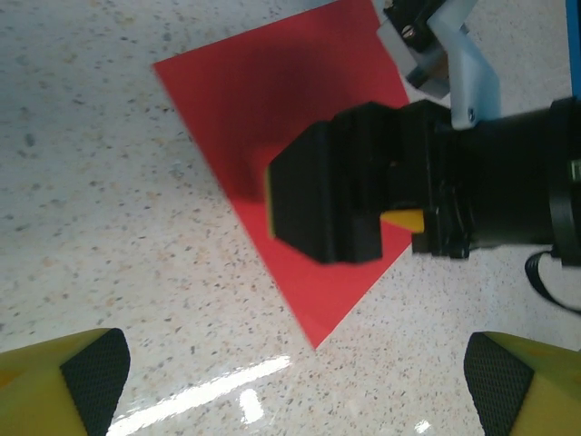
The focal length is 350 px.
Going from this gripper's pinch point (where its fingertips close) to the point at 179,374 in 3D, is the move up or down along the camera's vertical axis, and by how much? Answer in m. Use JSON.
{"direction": "down", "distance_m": 0.047}

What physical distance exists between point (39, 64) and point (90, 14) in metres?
0.04

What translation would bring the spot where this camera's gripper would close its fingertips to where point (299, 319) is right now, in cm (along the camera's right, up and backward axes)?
(0.4, -3.1, -13.6)

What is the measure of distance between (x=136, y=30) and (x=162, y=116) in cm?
4.4

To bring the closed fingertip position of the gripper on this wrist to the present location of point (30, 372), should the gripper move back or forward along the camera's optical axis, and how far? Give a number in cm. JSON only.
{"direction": "back", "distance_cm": 2.5}

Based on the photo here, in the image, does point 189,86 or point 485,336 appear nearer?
point 485,336

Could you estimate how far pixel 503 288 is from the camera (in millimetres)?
396

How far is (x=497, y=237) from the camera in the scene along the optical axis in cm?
14.5

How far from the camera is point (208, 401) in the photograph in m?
0.19

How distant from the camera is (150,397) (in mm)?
173

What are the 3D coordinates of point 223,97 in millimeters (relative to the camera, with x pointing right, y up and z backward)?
(-39, 69, -204)

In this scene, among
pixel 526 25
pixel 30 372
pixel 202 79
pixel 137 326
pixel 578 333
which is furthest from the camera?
pixel 578 333

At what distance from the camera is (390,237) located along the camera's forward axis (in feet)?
0.94

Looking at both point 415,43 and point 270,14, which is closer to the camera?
point 415,43

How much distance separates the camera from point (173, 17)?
188mm

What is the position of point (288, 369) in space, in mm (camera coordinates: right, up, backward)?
(-1, -95, -222)

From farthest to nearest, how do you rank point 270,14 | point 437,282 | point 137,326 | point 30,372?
point 437,282 → point 270,14 → point 137,326 → point 30,372

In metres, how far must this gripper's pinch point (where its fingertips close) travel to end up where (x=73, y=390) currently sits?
0.05

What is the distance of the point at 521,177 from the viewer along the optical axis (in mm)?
129

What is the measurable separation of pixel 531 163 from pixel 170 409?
7.73 inches

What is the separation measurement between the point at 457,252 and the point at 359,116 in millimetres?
68

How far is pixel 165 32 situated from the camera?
0.18 meters

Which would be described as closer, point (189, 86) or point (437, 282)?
point (189, 86)

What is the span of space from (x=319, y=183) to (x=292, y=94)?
0.11m

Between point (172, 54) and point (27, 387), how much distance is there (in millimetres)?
171

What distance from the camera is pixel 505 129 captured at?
13.8cm

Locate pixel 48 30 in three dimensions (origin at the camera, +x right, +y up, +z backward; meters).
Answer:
(-0.107, 0.083, -0.155)
